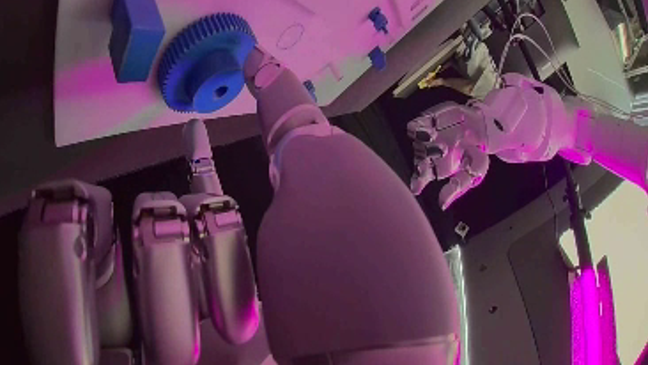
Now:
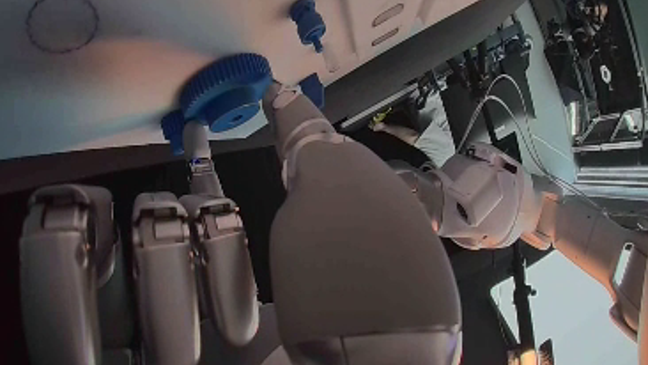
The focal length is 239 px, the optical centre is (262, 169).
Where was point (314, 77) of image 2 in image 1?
[377, 49]
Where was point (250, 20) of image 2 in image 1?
[352, 24]
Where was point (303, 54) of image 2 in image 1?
[372, 35]
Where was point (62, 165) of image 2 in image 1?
[225, 132]
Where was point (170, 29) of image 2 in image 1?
[322, 34]
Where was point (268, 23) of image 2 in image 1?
[358, 24]
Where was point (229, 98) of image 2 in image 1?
moved
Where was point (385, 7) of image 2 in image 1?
out of view
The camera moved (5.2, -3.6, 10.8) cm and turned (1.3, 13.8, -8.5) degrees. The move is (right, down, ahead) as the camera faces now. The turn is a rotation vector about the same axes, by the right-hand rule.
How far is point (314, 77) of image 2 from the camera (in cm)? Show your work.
Match in image 1: (377, 49)
Lens distortion: too large to triangulate
Estimated depth ≈ 20.4 cm
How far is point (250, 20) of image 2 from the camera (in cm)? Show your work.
Match in image 1: (352, 24)
Lens distortion: too large to triangulate
Estimated depth ≈ 10.2 cm
